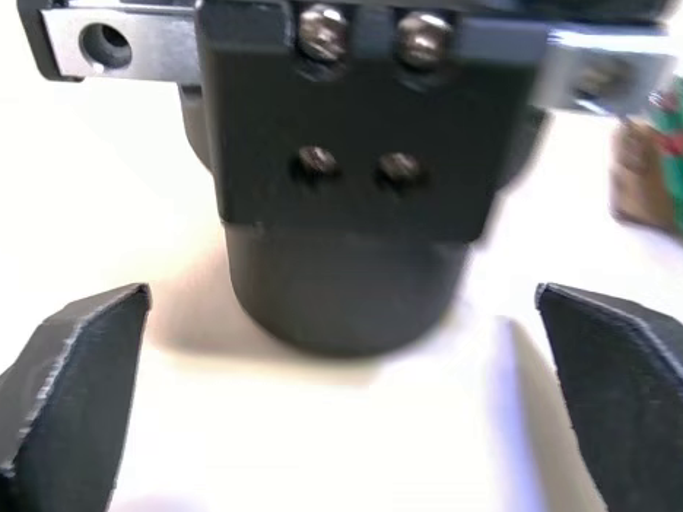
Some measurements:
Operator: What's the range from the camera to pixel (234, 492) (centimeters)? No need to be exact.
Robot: Around 9 centimeters
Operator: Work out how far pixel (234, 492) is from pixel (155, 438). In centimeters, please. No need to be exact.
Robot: Around 2 centimeters
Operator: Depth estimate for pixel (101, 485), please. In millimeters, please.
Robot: Around 75 millimeters
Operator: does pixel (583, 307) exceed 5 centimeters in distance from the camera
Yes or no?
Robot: Yes
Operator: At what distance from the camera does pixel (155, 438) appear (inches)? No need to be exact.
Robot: Around 4 inches
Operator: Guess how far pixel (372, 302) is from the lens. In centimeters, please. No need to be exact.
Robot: Around 10 centimeters
